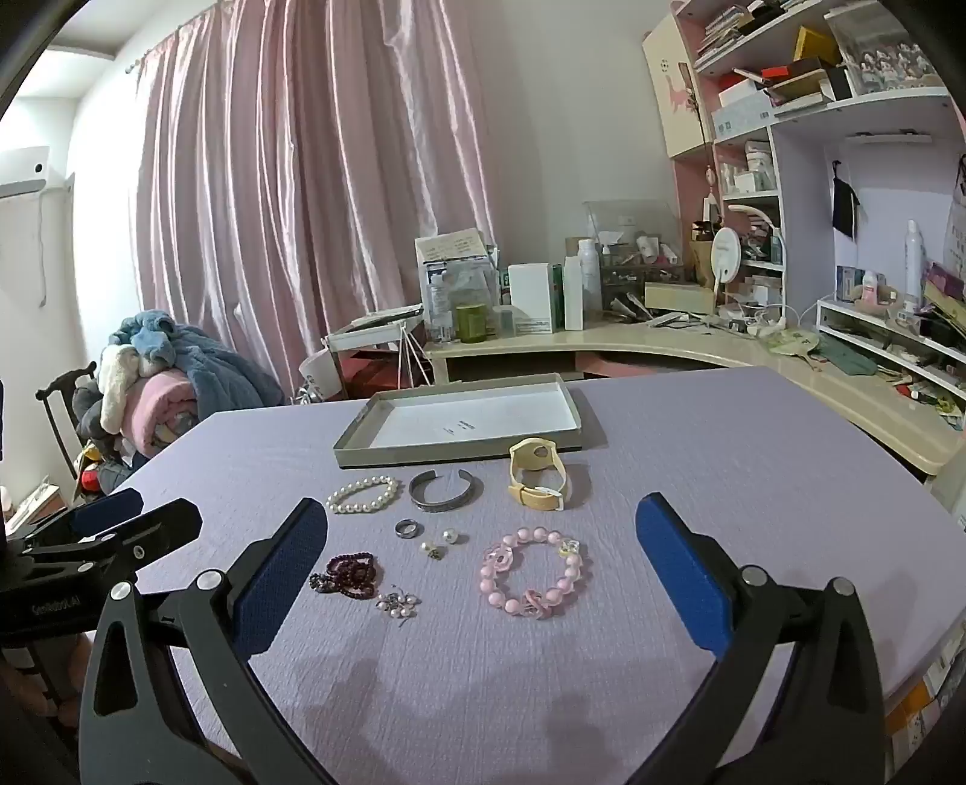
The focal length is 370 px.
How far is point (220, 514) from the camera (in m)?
0.348
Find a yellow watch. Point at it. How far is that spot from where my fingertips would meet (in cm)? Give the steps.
Where the fingertips would meet: at (485, 495), depth: about 12.9 cm
Yellow watch: at (535, 453), depth: about 36.9 cm
Forward = object depth - fingertip depth = 36.9 - 12.9 = 24.0 cm
Right of the fingertips: about 5.2 cm
Down from the fingertips: about 2.5 cm
Distance = sqrt(forward^2 + right^2 + down^2) = sqrt(24.0^2 + 5.2^2 + 2.5^2) = 24.7 cm
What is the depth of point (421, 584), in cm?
25.5
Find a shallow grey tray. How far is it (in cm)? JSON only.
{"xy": [464, 421], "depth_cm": 51.2}
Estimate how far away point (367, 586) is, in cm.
25.3
